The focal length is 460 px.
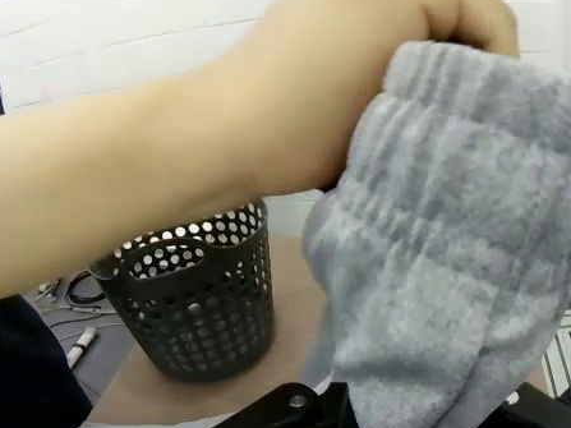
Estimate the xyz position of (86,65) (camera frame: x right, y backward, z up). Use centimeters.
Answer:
(-89.5, -184.4, 63.8)

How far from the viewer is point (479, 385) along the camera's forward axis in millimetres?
75

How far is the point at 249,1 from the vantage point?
62.60 inches

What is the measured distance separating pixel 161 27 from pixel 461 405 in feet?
6.152

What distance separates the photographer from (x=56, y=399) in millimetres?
540

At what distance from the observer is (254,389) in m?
0.574

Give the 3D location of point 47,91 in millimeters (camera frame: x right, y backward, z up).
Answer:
(-1145, -1951, 562)

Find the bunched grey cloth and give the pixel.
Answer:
(465, 268)

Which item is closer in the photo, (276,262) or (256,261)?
(256,261)

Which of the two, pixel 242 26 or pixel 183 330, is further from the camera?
pixel 242 26

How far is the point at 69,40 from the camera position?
1808 mm

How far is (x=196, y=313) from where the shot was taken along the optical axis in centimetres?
50.9

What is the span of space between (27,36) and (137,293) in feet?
6.440

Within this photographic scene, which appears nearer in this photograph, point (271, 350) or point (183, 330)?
point (183, 330)

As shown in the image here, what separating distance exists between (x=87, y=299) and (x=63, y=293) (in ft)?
0.663

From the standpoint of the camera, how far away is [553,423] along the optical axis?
3.17 inches

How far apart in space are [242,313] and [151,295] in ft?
0.402

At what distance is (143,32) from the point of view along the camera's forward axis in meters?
1.721
